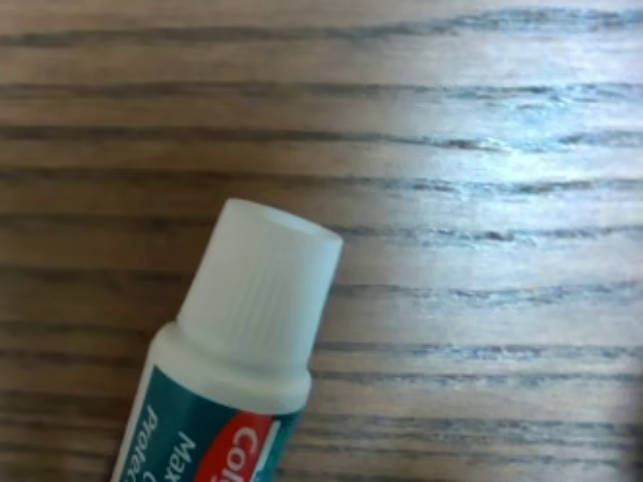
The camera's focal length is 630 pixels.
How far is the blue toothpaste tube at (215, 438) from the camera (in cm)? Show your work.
Actual size ~ 2.1 cm
Edge pixels: (132, 413), (278, 458)
Apparent size = sqrt((278 - 132)**2 + (458 - 413)**2) = 153 px
Depth = focal length * actual size / apparent size = 630 * 2.1 / 153 = 8.6 cm
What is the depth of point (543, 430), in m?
0.095
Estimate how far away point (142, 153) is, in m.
0.098
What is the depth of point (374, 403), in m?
0.099
